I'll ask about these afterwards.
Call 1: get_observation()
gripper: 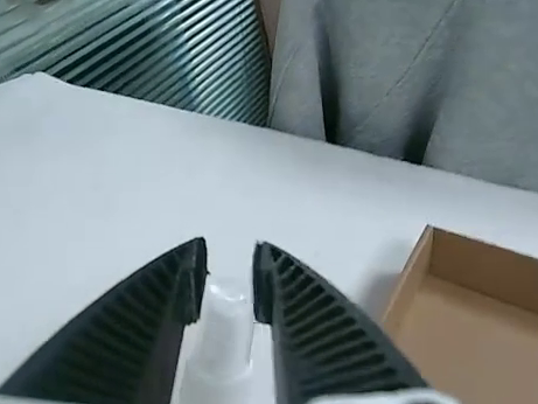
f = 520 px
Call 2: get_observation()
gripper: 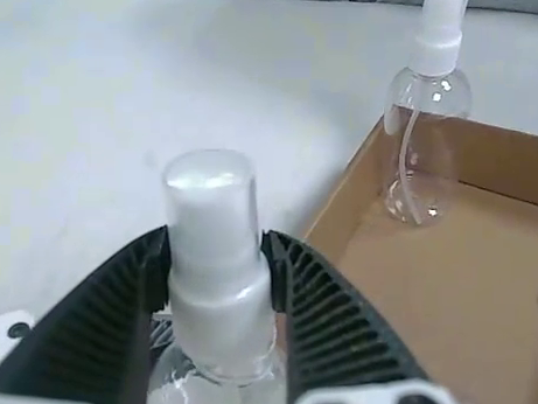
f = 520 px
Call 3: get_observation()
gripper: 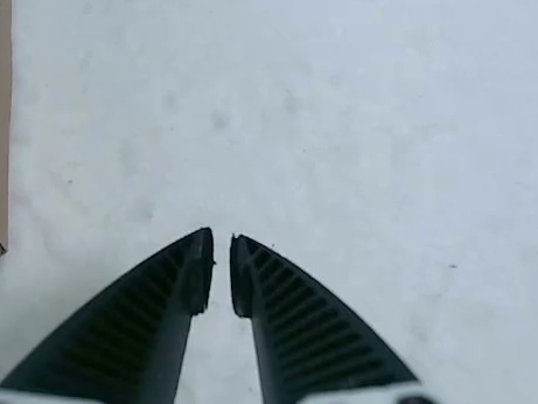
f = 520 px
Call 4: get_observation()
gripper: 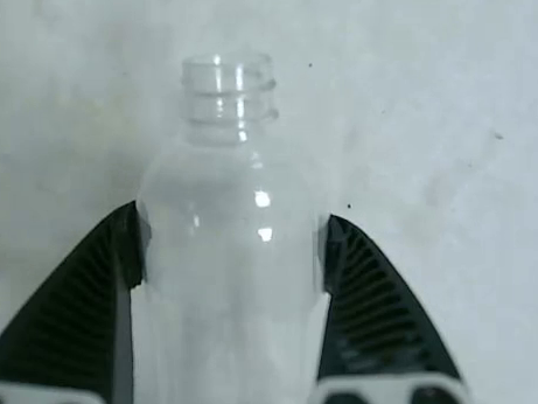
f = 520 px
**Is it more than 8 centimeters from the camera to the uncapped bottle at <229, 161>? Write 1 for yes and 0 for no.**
1

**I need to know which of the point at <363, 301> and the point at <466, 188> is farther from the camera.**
I think the point at <466, 188>.

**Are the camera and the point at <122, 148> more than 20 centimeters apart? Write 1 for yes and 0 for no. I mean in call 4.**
0

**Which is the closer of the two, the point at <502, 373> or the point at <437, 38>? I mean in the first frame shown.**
Should be the point at <502, 373>.

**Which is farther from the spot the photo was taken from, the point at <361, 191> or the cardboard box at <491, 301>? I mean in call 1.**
The point at <361, 191>, it's more distant.

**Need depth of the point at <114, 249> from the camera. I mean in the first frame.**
The camera is 45.7 centimeters from the point at <114, 249>.

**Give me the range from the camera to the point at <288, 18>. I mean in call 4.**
15.5 centimeters or so.

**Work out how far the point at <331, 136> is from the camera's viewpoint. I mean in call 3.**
Its depth is about 20.6 centimeters.

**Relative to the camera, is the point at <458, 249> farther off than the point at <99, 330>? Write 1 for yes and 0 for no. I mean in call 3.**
1

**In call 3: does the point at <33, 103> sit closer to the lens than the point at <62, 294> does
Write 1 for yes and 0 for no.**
0

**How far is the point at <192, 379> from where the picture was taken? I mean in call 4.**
It's roughly 15.3 centimeters from the lens.

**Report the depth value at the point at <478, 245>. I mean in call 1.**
Estimated at 37.4 centimeters.

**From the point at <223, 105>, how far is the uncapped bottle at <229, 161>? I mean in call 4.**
Roughly 1.7 centimeters.

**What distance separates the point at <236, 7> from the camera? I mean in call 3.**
The point at <236, 7> sits about 22.8 centimeters away.

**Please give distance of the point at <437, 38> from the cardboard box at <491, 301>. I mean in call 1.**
About 20.6 centimeters.

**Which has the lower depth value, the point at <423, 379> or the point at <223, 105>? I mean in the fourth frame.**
The closer one is the point at <423, 379>.

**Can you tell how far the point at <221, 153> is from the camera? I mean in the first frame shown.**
54.5 centimeters.

